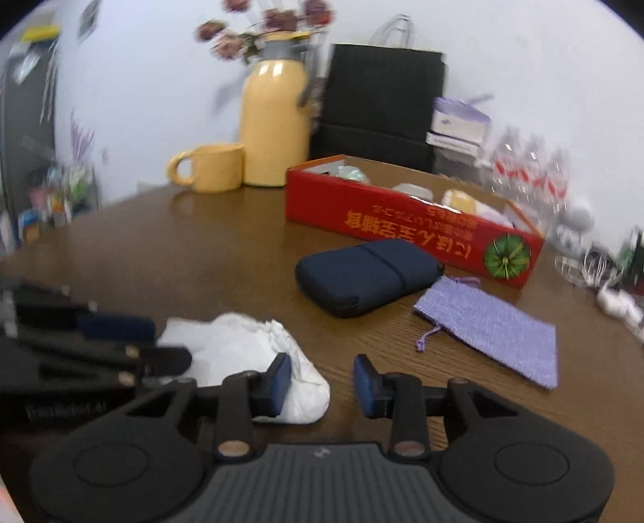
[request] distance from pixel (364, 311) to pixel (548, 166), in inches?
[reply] ~22.5 inches
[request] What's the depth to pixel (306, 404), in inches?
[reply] ~5.8 inches
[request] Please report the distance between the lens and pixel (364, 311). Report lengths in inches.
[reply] ~9.0 inches
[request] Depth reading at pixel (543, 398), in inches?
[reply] ~6.7 inches
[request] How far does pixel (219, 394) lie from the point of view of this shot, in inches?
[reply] ~3.3 inches
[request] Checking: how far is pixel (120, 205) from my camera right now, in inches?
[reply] ~16.3 inches
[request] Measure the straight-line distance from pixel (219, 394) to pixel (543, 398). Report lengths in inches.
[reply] ~8.7 inches
